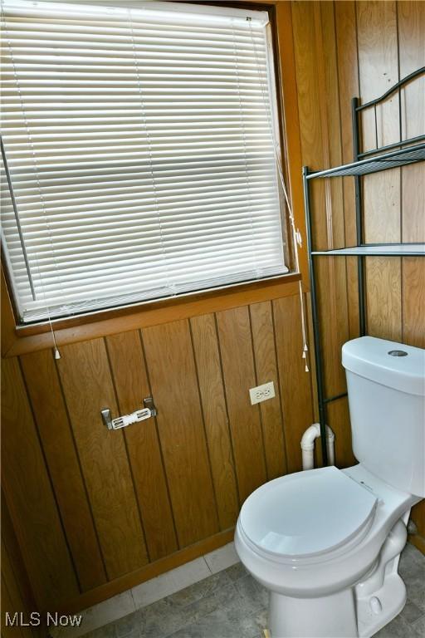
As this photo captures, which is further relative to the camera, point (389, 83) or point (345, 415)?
point (345, 415)

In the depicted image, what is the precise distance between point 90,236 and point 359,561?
4.06 feet

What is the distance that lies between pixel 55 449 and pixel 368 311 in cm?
127

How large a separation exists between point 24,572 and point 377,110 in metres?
1.94

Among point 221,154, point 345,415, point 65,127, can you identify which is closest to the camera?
point 65,127

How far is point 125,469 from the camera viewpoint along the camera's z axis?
1.34 m

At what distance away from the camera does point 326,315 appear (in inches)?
62.1

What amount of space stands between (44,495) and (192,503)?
0.56m

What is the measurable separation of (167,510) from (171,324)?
726 millimetres

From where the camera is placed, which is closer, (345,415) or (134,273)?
(134,273)

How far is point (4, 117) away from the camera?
1.07m

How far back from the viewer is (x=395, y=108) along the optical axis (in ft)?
3.98

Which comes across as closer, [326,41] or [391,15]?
[391,15]

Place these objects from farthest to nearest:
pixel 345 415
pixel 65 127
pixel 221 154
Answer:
pixel 345 415, pixel 221 154, pixel 65 127

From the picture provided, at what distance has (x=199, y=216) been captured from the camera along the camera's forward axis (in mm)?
1352

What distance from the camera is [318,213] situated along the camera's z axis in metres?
1.48

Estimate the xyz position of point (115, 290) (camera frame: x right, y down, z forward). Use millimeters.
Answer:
(-331, -98, 1275)

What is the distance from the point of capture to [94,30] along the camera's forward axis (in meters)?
1.12

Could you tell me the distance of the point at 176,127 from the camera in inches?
50.1

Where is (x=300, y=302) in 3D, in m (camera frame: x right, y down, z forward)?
(0.35, -0.07, 1.50)

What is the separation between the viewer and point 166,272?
1.33 m

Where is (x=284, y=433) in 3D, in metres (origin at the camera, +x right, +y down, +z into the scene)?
(0.31, 0.49, 1.59)

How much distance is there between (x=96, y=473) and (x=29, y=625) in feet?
1.55
